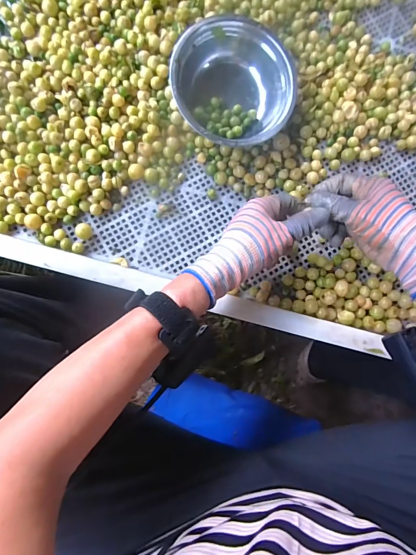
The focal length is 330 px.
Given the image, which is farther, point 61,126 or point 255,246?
point 61,126

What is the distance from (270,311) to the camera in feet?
1.293

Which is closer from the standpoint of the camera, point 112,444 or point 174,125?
point 112,444

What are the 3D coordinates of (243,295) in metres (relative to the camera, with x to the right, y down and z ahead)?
(0.045, 0.023, 0.425)

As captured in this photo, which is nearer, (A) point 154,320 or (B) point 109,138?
(A) point 154,320

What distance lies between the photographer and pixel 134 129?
1.409 ft

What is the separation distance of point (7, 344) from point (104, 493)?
0.550 ft

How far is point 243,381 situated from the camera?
2.262 feet

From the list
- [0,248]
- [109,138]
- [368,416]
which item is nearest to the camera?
[0,248]

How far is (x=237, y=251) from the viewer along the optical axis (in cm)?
30.8

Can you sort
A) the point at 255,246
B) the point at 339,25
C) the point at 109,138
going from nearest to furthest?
the point at 255,246 → the point at 109,138 → the point at 339,25

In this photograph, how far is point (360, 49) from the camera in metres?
0.468

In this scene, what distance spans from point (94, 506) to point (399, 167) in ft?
1.771

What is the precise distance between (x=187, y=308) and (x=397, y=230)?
20.3 cm

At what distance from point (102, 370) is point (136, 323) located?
1.73 inches

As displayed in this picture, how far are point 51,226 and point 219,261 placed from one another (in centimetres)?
24.1

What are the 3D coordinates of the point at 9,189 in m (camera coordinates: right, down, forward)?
(-0.249, -0.110, 0.415)

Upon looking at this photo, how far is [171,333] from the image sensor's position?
0.273 metres

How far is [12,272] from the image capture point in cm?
53.8

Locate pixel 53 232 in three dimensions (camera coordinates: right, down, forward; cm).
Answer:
(-19.5, -5.7, 41.7)

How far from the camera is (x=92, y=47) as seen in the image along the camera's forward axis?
43.2 cm

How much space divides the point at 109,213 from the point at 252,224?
205 mm

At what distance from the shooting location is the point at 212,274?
0.298m
